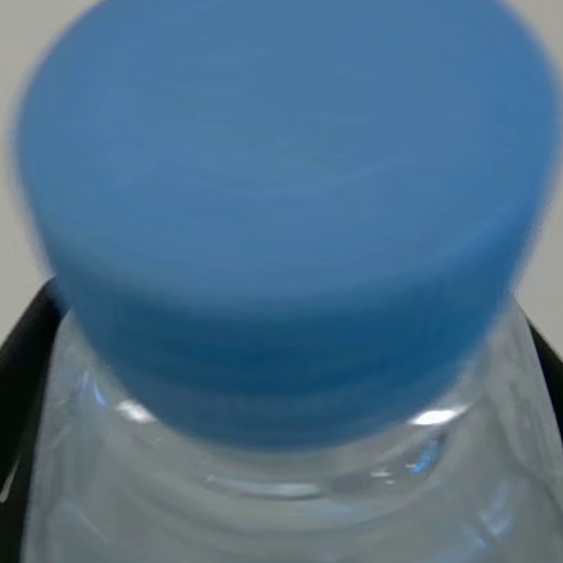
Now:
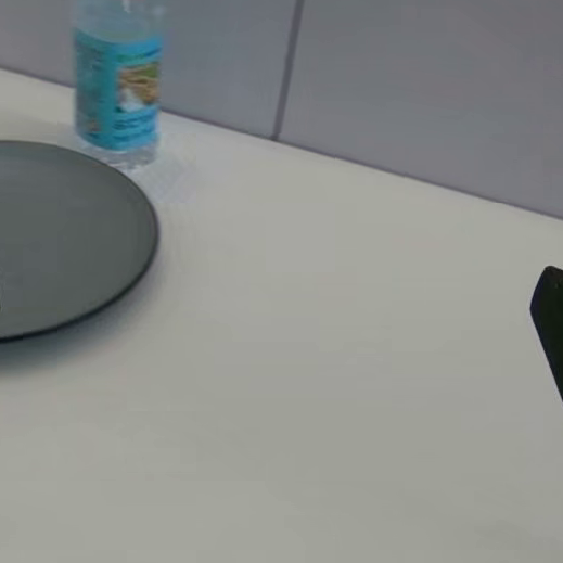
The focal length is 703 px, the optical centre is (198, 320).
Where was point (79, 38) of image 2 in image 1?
out of view
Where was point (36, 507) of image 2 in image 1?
out of view
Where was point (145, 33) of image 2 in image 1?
out of view
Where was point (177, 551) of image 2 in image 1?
out of view
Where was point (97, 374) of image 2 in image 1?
out of view
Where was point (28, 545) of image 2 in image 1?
out of view
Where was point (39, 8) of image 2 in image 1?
out of view
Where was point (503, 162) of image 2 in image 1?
out of view
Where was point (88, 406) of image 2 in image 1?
out of view
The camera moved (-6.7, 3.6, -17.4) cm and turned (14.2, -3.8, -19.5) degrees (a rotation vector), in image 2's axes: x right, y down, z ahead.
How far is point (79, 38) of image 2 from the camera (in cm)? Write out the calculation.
Same point in image 1: out of view, so can't triangulate
Depth ≈ 47.8 cm
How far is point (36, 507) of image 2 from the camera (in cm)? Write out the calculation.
Same point in image 1: out of view, so can't triangulate
Depth ≈ 30.9 cm
